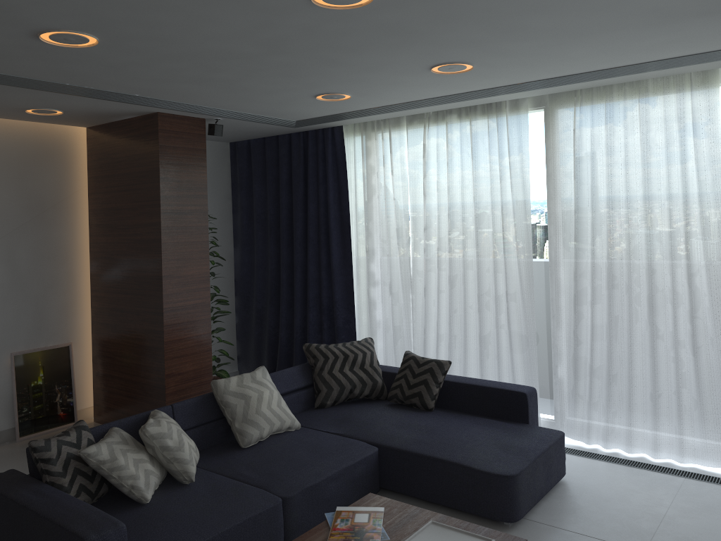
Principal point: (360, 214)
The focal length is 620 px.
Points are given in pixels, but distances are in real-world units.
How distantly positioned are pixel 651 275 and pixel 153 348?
368cm

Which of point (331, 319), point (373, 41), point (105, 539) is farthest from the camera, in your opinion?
point (331, 319)

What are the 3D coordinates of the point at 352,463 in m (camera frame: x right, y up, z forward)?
(-0.05, -1.41, 3.54)

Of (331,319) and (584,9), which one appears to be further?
(331,319)

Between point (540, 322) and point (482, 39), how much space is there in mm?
2548

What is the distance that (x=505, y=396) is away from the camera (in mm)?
4197

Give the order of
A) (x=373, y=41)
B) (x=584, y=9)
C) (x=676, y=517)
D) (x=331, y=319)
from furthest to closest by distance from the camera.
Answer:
(x=331, y=319) > (x=676, y=517) > (x=373, y=41) > (x=584, y=9)

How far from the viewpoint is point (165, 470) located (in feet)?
10.8

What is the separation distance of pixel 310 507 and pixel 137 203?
2.80 m

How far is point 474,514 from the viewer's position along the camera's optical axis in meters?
3.49

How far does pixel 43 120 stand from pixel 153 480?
3.19m

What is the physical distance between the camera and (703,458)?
4.01 meters

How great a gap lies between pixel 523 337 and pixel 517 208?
101 centimetres

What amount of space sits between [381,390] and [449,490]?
4.05ft

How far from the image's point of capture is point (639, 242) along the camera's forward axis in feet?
14.0

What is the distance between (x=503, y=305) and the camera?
492 centimetres

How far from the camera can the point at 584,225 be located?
14.7 ft

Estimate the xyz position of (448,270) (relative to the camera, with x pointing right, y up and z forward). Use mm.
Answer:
(738, -470, 5232)

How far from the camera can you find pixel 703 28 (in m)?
3.03

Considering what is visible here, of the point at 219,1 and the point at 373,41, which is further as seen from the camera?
the point at 373,41

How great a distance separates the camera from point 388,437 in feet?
12.7

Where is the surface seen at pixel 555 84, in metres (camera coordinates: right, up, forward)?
(1.31, 0.88, 4.19)

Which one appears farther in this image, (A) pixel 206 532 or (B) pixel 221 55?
(B) pixel 221 55
